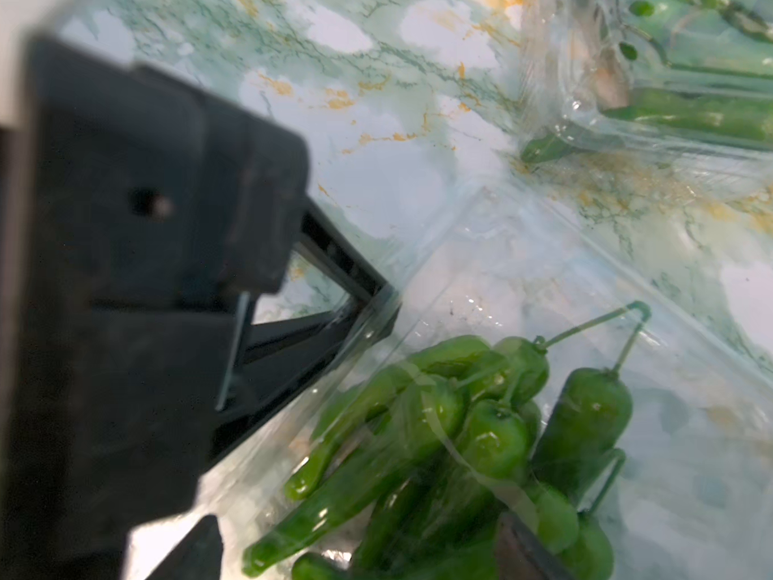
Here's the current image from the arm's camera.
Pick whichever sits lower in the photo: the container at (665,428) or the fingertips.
The fingertips
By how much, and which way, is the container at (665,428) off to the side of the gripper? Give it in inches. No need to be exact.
Right by 6 in
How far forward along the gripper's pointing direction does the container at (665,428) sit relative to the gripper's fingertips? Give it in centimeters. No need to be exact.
8 cm
